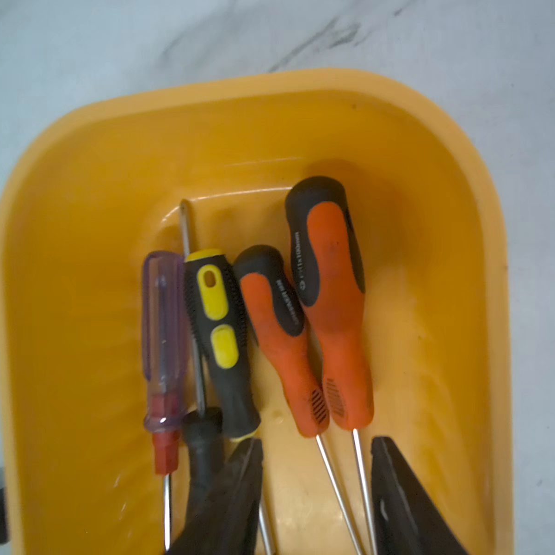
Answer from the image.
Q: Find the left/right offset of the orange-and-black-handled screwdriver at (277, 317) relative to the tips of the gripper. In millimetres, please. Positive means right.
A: -17
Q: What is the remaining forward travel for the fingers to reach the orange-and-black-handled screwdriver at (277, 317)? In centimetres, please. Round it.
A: 5
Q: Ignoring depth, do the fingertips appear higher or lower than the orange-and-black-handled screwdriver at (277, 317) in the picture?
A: lower
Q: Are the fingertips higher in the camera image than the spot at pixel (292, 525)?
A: yes
